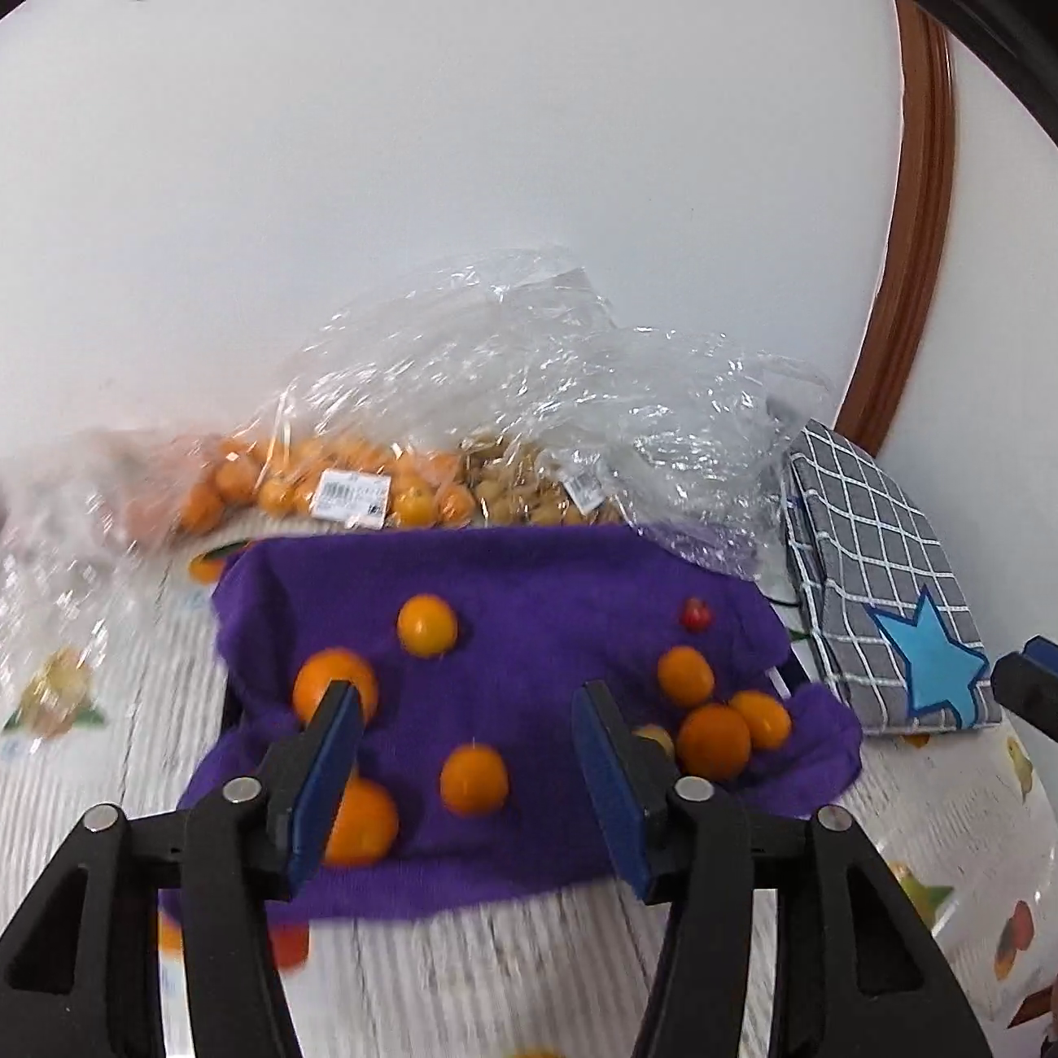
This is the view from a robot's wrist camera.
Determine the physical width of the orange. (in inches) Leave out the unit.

1.2

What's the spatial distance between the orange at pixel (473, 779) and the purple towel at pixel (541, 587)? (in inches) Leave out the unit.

6.3

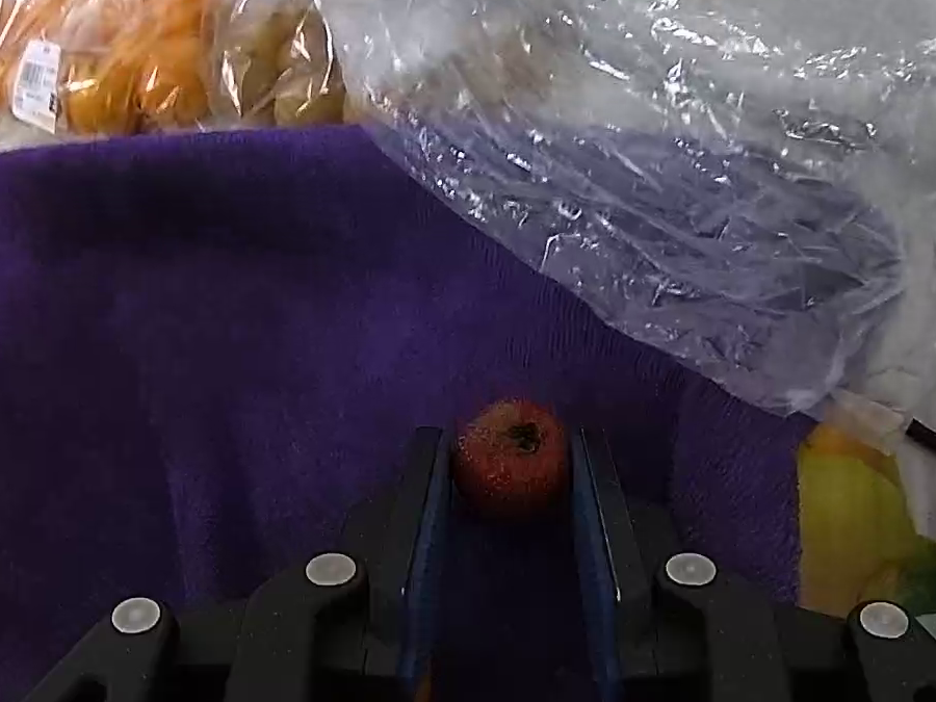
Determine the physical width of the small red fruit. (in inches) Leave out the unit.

0.8

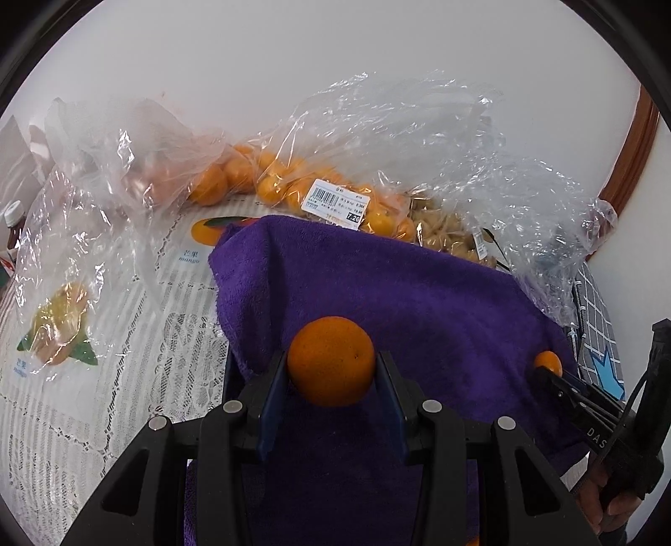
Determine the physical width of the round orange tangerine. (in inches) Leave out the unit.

1.6

